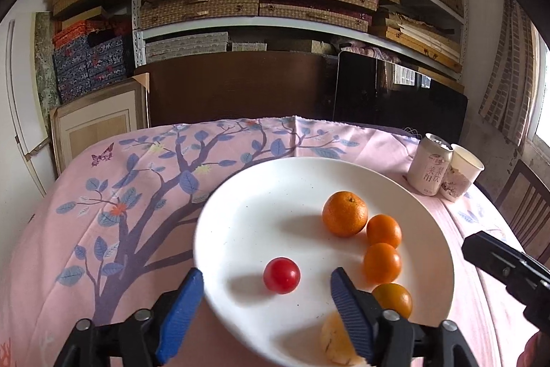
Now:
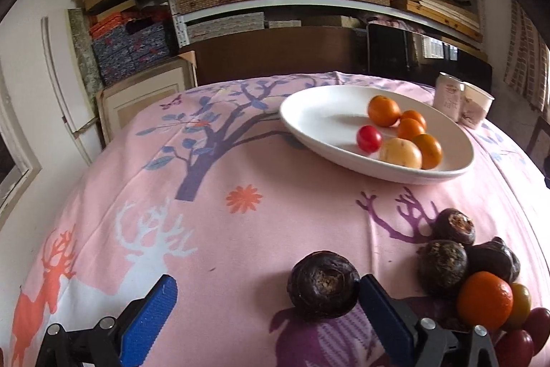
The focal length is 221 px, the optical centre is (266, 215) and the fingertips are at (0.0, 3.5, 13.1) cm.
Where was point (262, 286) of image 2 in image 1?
out of view
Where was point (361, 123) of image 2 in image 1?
[313, 232]
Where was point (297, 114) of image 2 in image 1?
[223, 226]
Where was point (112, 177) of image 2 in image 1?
[31, 286]
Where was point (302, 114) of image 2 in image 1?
[232, 221]
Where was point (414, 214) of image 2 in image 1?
out of view
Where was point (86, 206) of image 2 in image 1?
[14, 317]
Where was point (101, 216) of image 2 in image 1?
[28, 339]
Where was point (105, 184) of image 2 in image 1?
[27, 293]
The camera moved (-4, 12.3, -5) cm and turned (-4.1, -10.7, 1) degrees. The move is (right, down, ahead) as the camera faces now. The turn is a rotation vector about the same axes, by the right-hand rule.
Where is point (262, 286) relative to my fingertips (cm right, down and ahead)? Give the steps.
Match in image 1: out of view, so can't triangulate
Depth ~ 13.7 cm
Right of the camera ~ -0.2 cm
Down from the camera ~ 4.6 cm
Offset = (right, down, depth) - fingertips = (-0.2, 4.6, 13.7) - (0.0, 3.5, 13.1) = (-0.2, 1.1, 0.6) cm
Would closing now pinch that exact spot? maybe
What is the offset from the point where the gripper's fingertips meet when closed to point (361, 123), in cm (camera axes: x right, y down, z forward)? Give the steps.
Match in image 1: (313, 232)
Lens distortion: too large to triangulate
Depth ~ 26.1 cm
Right of the camera ~ 13.0 cm
Down from the camera ~ -12.5 cm
Offset = (right, down, depth) - fingertips = (13.0, -12.5, 26.1) - (0.0, 3.5, 13.1) = (13.0, -16.0, 13.0) cm
Would closing now pinch that exact spot? no
